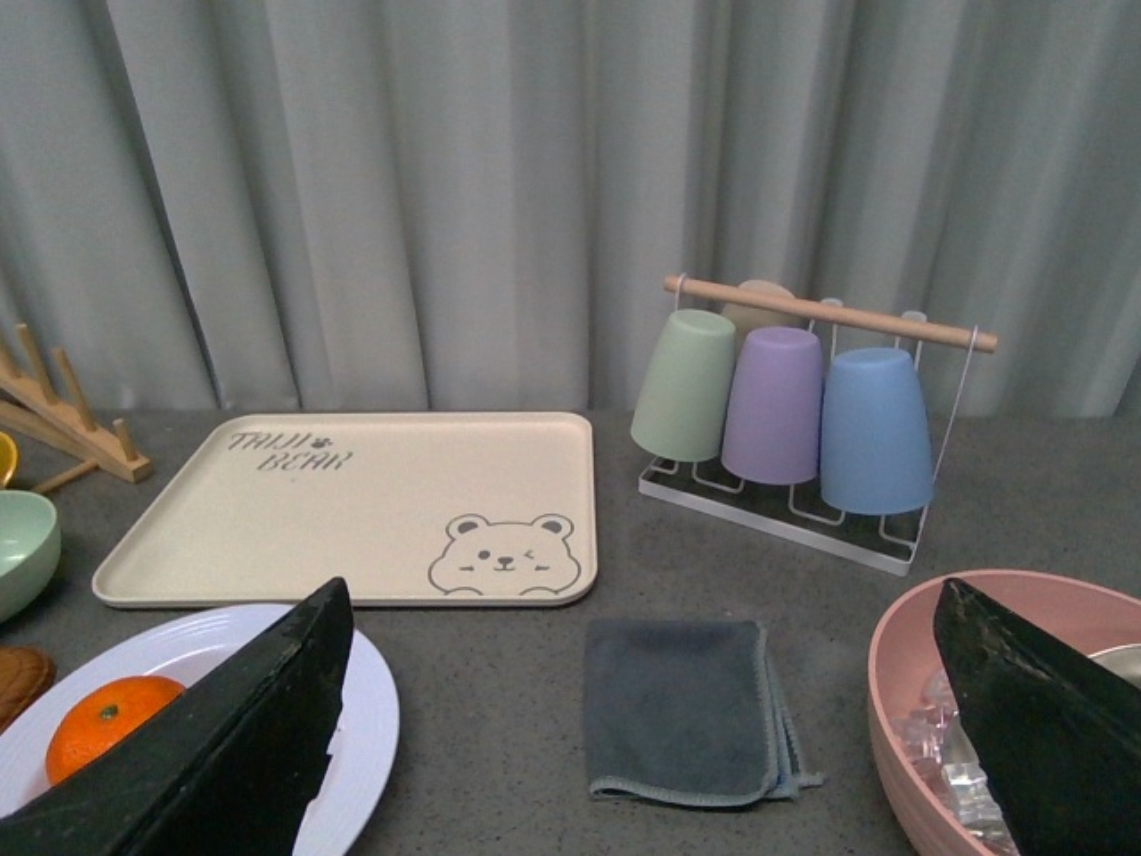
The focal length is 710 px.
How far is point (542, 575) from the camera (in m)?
0.546
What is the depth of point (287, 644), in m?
0.083
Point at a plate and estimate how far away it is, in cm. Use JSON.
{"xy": [364, 712], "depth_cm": 40.3}
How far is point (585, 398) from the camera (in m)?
0.783
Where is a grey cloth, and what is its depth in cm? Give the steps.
Position in the image: (687, 708)
Endpoints: (585, 712), (789, 715)
Size in the image = sqrt((789 - 585)^2 + (715 - 712)^2) = 204 px
True size ≈ 12.2 cm
Distance from the camera = focal length * true size / size in the image = 710 * 12.2 / 204 = 42.5 cm
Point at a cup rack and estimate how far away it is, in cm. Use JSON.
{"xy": [778, 518], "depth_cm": 59.6}
